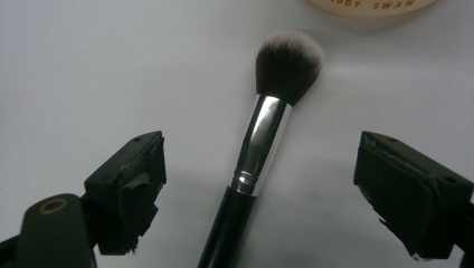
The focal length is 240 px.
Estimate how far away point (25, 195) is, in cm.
17.9
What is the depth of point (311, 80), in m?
0.124
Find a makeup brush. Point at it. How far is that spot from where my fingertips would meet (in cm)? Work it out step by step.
Where the fingertips would meet: at (255, 147), depth ≈ 11.2 cm
Makeup brush: at (288, 64), depth ≈ 12.1 cm
Forward = object depth − fingertip depth = 12.1 − 11.2 = 0.9 cm
Right of the fingertips ≈ 1.7 cm
Down from the fingertips ≈ -4.1 cm
Total distance = √(forward² + right² + down²) = √(0.9² + 1.7² + (-4.1)²) = 4.5 cm
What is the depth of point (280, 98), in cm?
12.4
